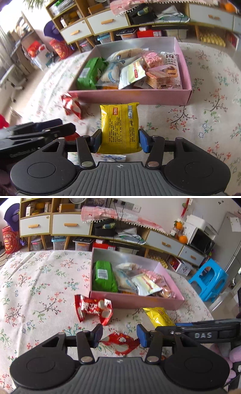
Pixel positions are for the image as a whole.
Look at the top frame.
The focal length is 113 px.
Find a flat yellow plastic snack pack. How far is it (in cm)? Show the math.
Position in the image: (120, 128)
Opposite edges: (101, 130), (138, 127)
Apparent size = √((138 - 101)² + (130 - 127)²) = 37 px
Physical size ≈ 4.5 cm
Distance = focal length × physical size / apparent size = 113 × 4.5 / 37 = 13.7 cm
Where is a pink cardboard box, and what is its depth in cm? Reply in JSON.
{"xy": [135, 98], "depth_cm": 20.0}
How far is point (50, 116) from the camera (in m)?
0.278
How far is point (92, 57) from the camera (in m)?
0.315
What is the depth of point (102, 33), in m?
0.995
